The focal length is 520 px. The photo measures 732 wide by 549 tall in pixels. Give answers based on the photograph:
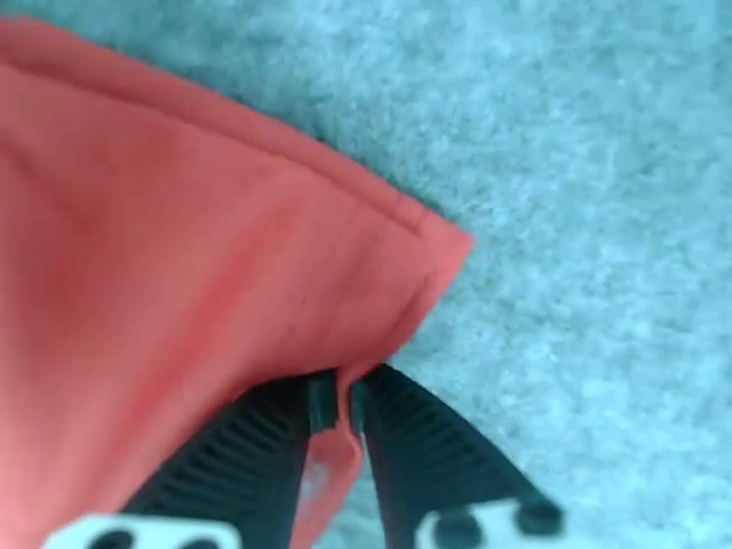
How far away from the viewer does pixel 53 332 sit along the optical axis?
0.371 ft

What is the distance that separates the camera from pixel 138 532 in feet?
0.237

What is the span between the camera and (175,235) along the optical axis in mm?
107

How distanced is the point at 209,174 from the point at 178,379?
47mm

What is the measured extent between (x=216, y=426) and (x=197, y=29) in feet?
0.260

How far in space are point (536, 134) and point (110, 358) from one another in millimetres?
105

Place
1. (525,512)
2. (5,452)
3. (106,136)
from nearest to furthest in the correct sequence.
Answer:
1. (525,512)
2. (106,136)
3. (5,452)

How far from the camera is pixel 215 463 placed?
9.3 cm

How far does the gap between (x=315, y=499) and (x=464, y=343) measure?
0.055 metres

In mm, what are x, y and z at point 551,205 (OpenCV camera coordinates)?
(41, -15, 113)

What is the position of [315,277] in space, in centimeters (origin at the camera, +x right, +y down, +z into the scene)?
(-1.0, 0.0, 11.1)

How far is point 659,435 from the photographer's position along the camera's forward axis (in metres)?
0.131

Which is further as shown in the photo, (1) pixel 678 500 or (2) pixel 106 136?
(1) pixel 678 500

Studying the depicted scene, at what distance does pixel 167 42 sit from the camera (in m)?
0.105

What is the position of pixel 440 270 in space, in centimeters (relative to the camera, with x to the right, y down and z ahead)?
(1.7, -0.1, 11.1)

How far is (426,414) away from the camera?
4.17 inches

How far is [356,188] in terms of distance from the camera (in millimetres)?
105

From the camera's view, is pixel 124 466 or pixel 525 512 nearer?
pixel 525 512

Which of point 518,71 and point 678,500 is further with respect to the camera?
point 678,500

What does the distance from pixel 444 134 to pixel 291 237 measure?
39mm

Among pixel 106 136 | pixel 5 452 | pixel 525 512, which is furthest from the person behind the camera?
pixel 5 452

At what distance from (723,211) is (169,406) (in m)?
0.130

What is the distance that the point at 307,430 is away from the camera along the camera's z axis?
11.7cm
